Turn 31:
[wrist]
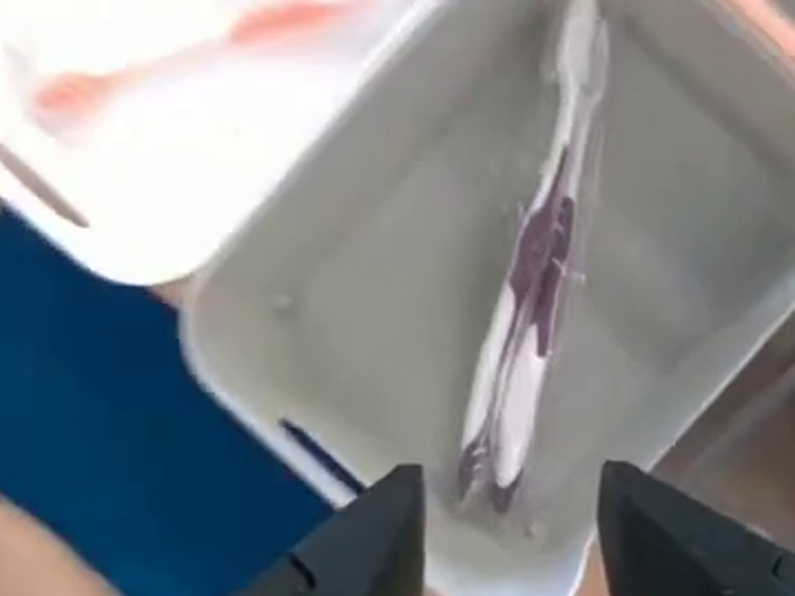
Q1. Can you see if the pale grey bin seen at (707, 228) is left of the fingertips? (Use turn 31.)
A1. No

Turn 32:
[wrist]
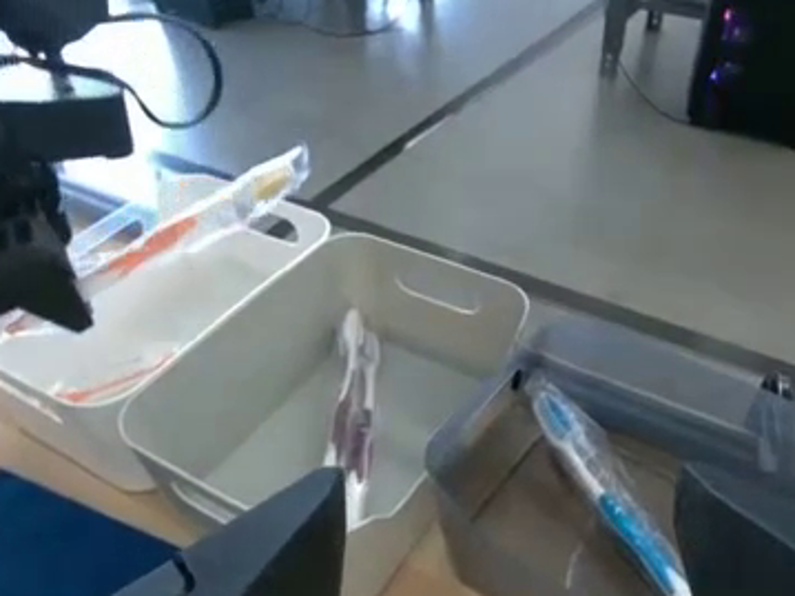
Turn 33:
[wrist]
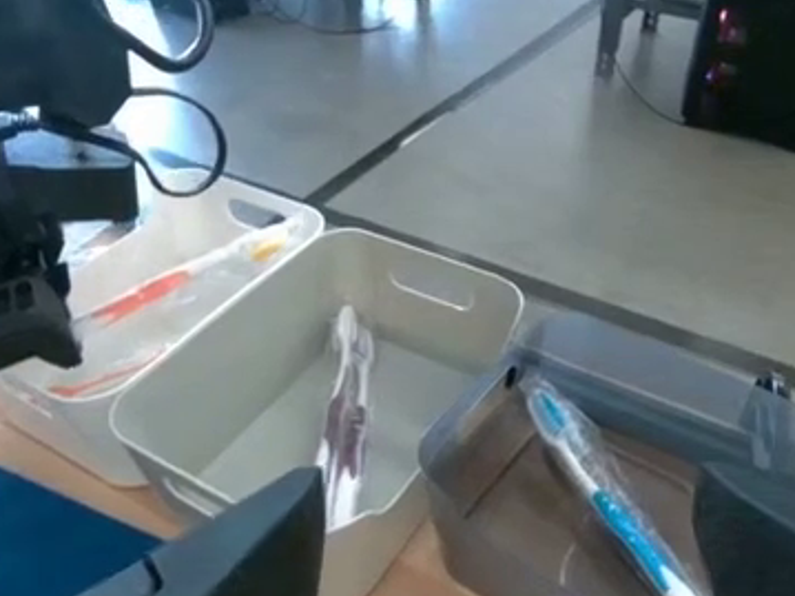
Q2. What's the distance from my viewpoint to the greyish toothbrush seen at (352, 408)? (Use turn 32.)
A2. Approximately 42.1 cm

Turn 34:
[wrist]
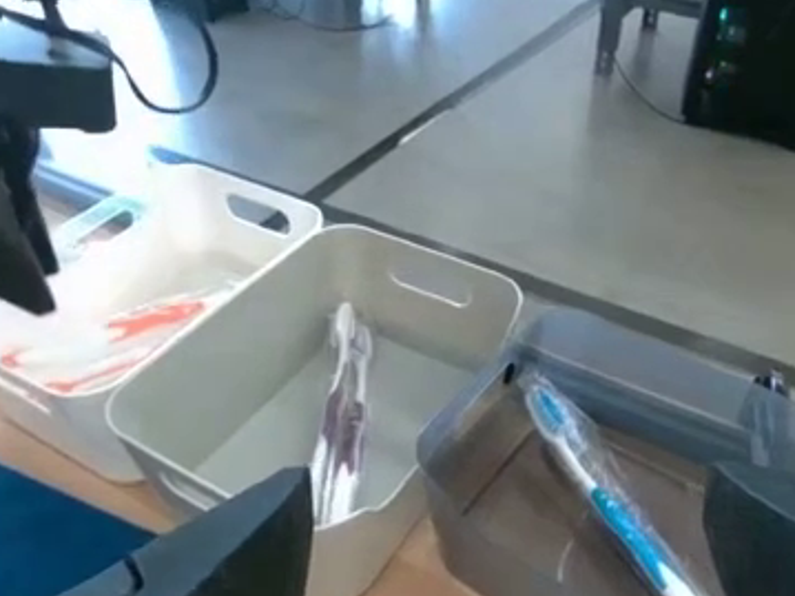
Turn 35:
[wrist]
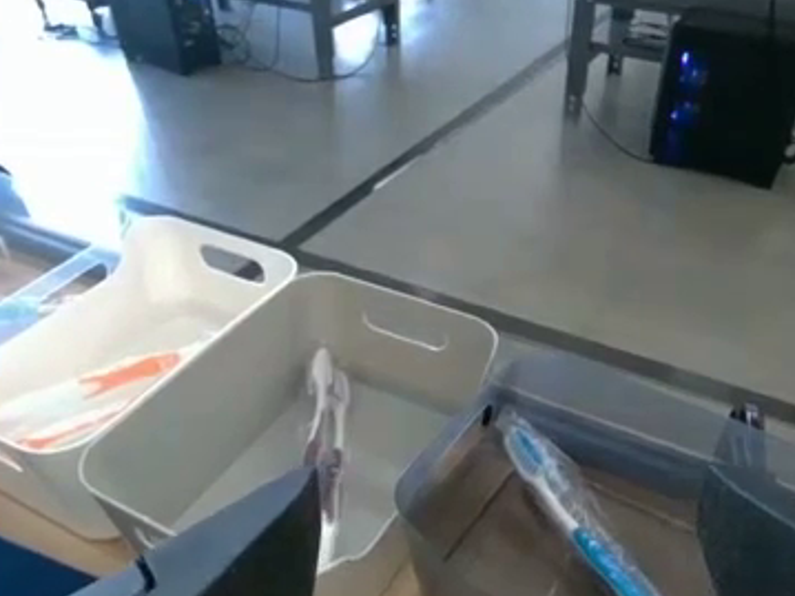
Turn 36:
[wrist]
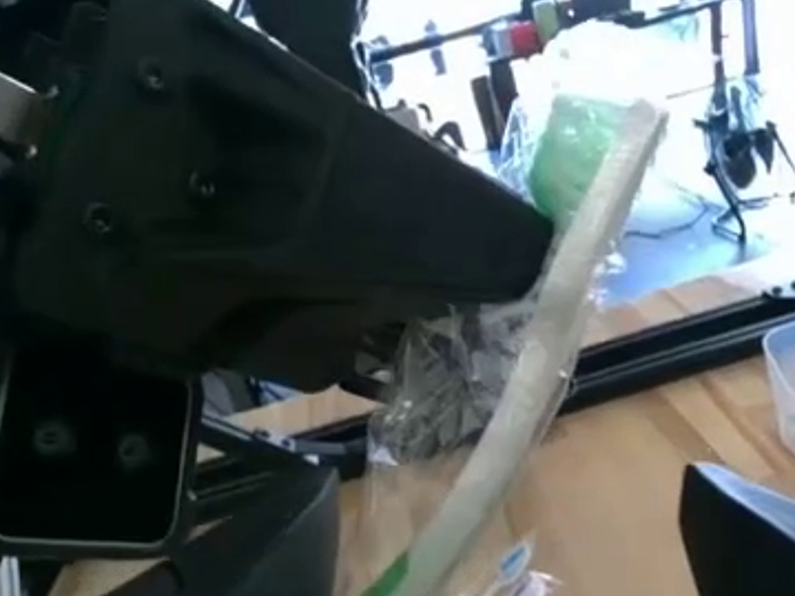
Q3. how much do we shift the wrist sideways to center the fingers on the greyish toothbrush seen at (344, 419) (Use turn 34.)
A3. 7.7 cm to the left

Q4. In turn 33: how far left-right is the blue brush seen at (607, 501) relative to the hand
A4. 6.3 cm to the right

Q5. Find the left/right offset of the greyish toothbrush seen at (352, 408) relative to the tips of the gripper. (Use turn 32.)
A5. 7.3 cm to the left

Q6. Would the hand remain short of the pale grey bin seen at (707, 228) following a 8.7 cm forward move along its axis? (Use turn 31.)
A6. Yes

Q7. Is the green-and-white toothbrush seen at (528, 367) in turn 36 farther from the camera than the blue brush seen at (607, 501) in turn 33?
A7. No

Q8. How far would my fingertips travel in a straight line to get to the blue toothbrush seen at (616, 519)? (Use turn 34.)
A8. Approximately 25.8 cm

